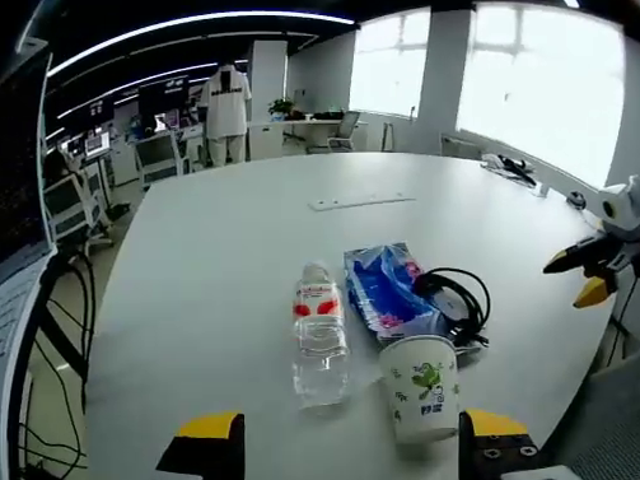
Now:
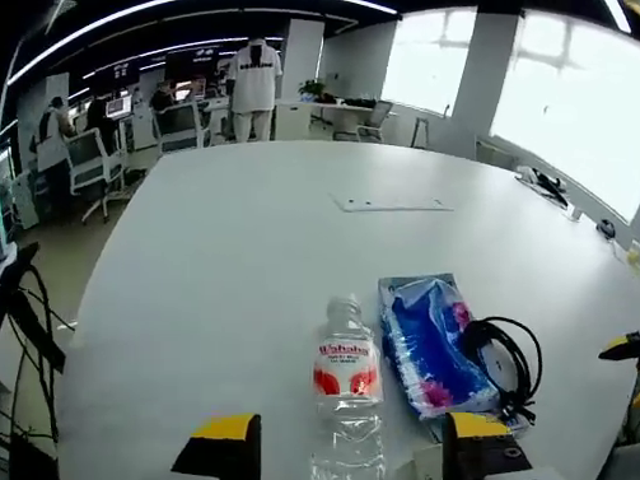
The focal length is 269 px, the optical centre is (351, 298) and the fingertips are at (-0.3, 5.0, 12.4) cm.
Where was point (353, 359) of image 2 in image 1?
[320, 295]
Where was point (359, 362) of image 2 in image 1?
[325, 297]
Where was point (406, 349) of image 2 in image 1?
[366, 297]
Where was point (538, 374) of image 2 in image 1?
[487, 307]
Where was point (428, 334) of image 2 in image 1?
[382, 284]
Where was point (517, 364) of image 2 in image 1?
[467, 303]
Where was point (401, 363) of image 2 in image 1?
[363, 306]
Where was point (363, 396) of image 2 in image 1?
[332, 324]
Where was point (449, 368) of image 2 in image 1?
[401, 304]
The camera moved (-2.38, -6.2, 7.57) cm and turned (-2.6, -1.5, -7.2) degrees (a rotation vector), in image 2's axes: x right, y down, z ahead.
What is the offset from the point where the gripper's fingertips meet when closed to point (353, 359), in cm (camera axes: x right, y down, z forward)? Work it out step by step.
Same point in image 1: (320, 295)
Lens distortion: small
Without the rotation = (320, 295) rotated by (2.6, 1.5, 7.2) degrees = (328, 279)
Shift in y = 279 - 359 = -80 px
Pixels from centre = 279 - 298 = -19 px
Depth = (focal length * move down - pixels from centre * move ahead) / shift = (269 * (-6.2) - (-19) * 7.57) / (-80) = (-1667.8 - (-143.83)) / (-80) = -1523.97 / (-80) = 19.0 cm
Right of the camera = (x - centre x) * depth / focal length = (353 - 351) * 19.0 / 269 = 0.1 cm
Down from the camera = (y - centre y) * depth / focal length = (359 - 298) * 19.0 / 269 = 4.3 cm
Offset = (right, down, depth) - fingertips = (0.1, 4.3, 19.0) - (-0.3, 5.0, 12.4) = (0.4, -0.7, 6.6) cm
Would closing now pinch that exact spot? no
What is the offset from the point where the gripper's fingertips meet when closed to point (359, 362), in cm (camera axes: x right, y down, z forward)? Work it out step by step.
Same point in image 1: (325, 297)
Lens distortion: small
Without the rotation = (325, 297) rotated by (2.6, 1.5, 7.2) degrees = (333, 282)
Shift in y = 282 - 362 = -80 px
Pixels from centre = 282 - 298 = -16 px
Depth = (focal length * move down - pixels from centre * move ahead) / shift = (269 * (-6.2) - (-16) * 7.57) / (-80) = (-1667.8 - (-121.12)) / (-80) = -1546.68 / (-80) = 19.3 cm
Right of the camera = (x - centre x) * depth / focal length = (359 - 351) * 19.3 / 269 = 0.6 cm
Down from the camera = (y - centre y) * depth / focal length = (362 - 298) * 19.3 / 269 = 4.6 cm
Offset = (right, down, depth) - fingertips = (0.6, 4.6, 19.3) - (-0.3, 5.0, 12.4) = (0.9, -0.4, 6.9) cm
Would closing now pinch that exact spot? no
